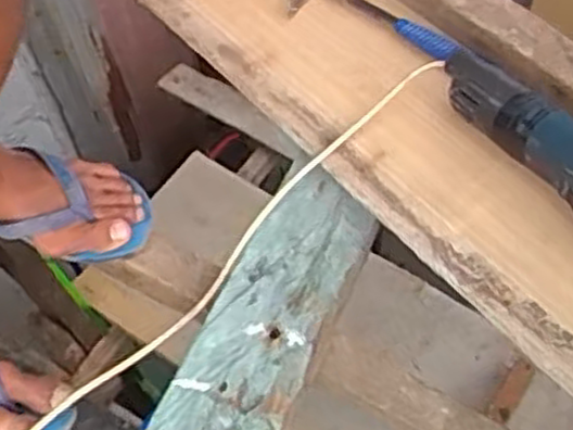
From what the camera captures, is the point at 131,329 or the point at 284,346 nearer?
the point at 284,346

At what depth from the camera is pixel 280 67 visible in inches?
32.00

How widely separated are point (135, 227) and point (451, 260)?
0.983ft

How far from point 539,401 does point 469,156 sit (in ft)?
2.943

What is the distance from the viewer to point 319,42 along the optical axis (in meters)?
0.844

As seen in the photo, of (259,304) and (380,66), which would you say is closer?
(259,304)

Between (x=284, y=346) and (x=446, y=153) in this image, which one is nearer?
(x=284, y=346)

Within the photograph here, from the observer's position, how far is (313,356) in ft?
2.241

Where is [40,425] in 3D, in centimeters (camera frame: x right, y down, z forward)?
(-20.7, 17.8, 73.4)

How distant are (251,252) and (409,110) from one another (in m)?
0.211

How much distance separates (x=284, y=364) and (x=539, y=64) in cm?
37.3

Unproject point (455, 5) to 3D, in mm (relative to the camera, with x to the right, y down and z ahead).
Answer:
(174, -217, 797)

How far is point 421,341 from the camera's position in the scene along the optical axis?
1.588m

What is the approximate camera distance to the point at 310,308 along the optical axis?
69.1 centimetres

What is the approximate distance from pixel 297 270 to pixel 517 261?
0.190m

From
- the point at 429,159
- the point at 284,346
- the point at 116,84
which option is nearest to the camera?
the point at 284,346

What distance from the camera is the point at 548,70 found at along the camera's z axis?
741mm

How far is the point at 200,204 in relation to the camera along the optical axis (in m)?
1.823

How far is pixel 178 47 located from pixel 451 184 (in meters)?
1.534

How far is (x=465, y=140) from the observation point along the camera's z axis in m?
0.762

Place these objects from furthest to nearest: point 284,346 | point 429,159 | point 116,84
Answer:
point 116,84, point 429,159, point 284,346

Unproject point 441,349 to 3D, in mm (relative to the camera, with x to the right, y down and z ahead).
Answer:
(308, 267, 1576)

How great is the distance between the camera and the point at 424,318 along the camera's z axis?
161.1 centimetres
